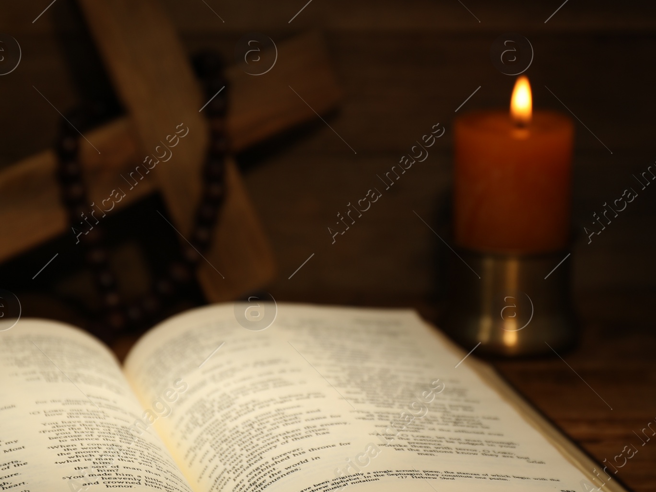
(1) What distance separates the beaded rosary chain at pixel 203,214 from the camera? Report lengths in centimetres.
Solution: Depth: 66.8 cm.
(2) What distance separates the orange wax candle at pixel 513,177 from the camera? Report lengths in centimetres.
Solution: Depth: 62.2 cm.
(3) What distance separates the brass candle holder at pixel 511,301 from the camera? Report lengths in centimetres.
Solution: Depth: 62.5 cm.
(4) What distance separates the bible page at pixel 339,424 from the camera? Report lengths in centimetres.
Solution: Depth: 50.2 cm.
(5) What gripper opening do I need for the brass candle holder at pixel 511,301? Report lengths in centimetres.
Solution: My estimate is 5.4 cm.
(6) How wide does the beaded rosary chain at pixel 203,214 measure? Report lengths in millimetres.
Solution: Close to 74 mm.
